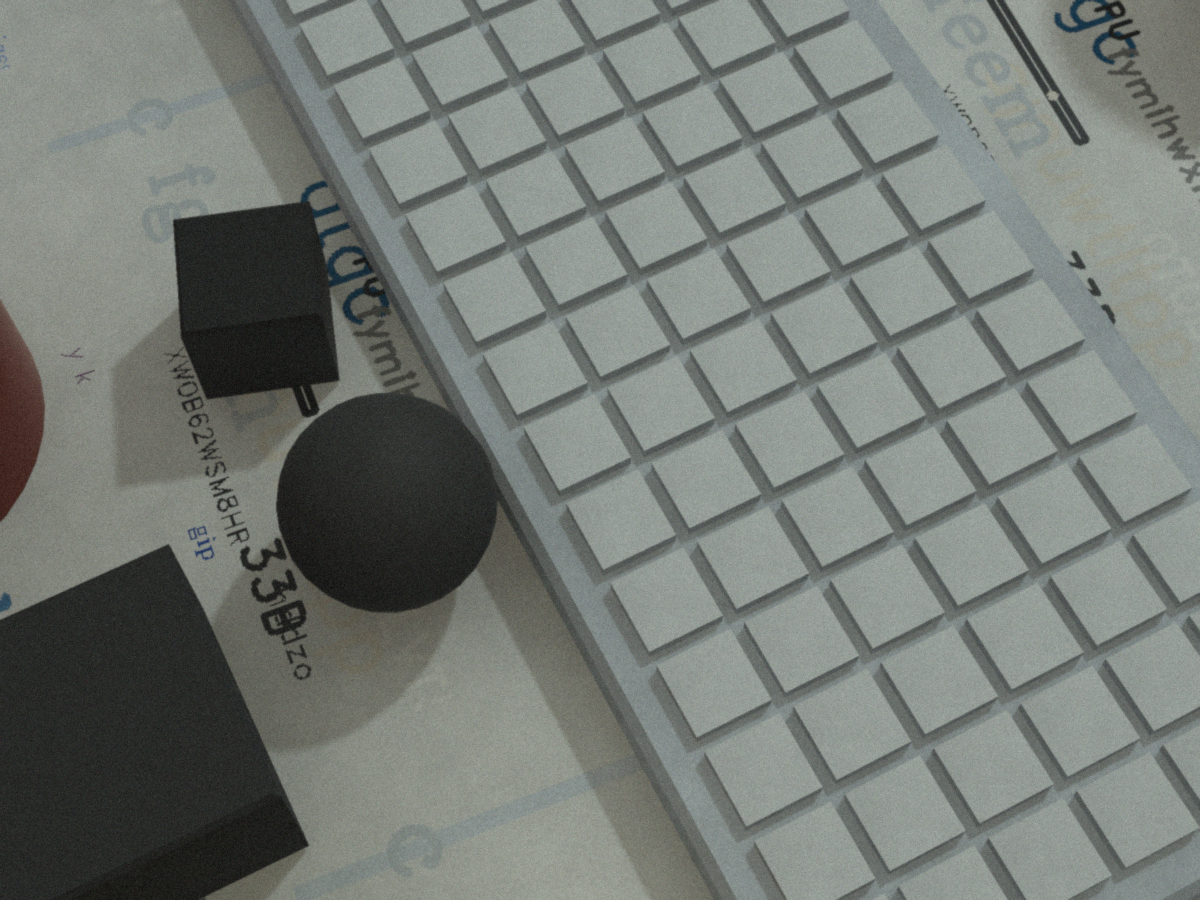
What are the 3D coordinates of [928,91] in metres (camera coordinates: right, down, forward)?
(0.073, -0.079, 0.429)

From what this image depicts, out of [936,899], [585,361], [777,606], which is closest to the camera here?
[936,899]

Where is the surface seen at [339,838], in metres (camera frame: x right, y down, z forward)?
(-0.050, 0.074, 0.372)

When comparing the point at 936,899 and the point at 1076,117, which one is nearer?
the point at 936,899

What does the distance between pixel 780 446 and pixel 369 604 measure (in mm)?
87

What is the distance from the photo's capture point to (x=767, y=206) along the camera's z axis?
413 millimetres

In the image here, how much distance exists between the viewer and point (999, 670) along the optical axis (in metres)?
0.367

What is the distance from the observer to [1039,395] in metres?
0.393

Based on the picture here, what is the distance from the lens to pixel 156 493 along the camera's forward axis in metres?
0.404

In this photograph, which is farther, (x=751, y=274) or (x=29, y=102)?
(x=29, y=102)

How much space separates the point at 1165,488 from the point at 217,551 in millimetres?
191

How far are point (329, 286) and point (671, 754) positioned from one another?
13.2 cm

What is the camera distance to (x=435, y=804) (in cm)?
37.4

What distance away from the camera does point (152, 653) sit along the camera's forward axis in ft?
1.152

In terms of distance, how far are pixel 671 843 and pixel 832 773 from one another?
0.035 meters

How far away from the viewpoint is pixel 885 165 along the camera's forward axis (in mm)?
421

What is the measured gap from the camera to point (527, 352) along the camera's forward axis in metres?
0.398
